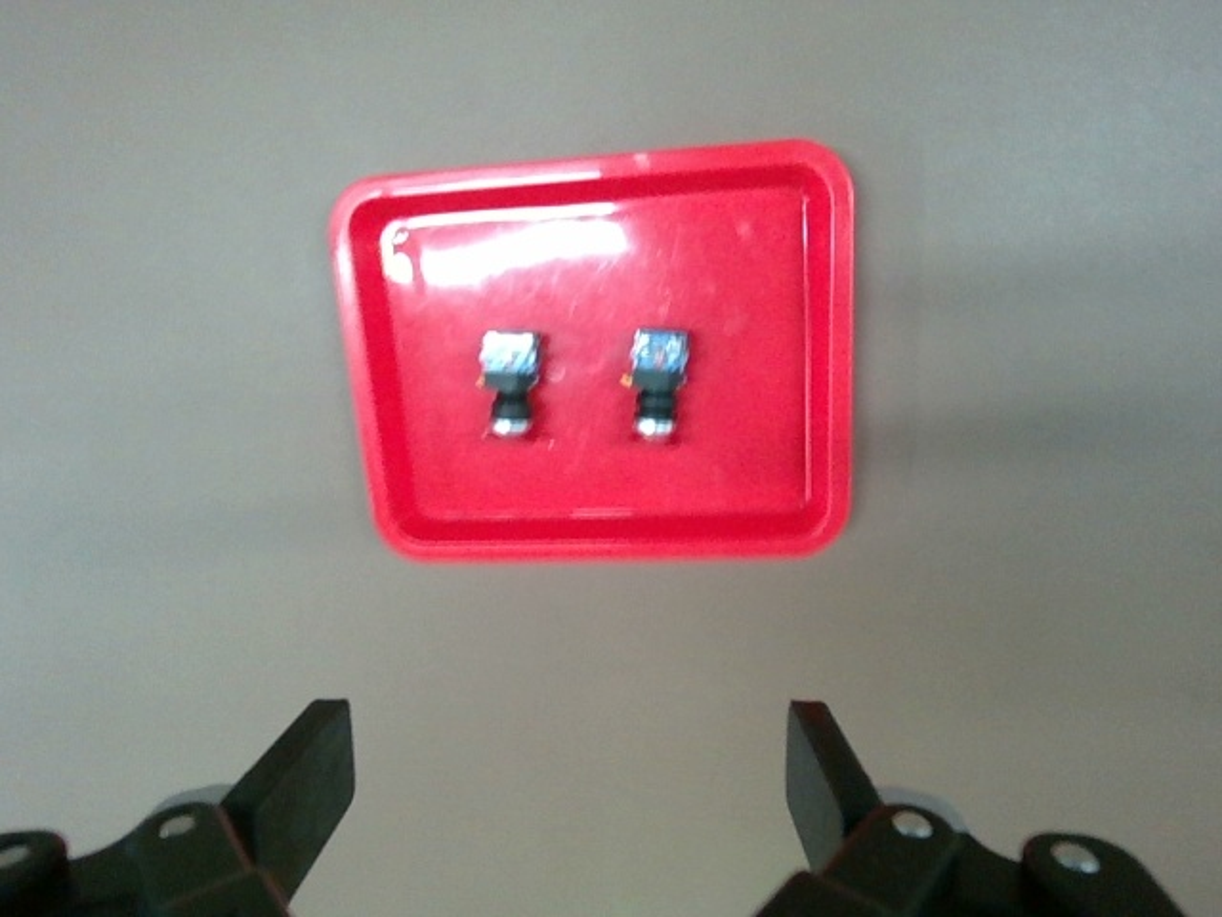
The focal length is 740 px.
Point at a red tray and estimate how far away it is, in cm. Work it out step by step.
Pixel: (722, 243)
Opposite edges: (348, 355), (850, 347)
Apparent size = sqrt((850 - 348)^2 + (355 - 347)^2) = 502 px
Real size ≈ 33.3 cm
Distance from the camera = focal length * real size / apparent size = 740 * 33.3 / 502 = 49.1 cm
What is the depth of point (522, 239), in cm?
49.6
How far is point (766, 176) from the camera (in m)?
0.453
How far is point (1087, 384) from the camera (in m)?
0.481
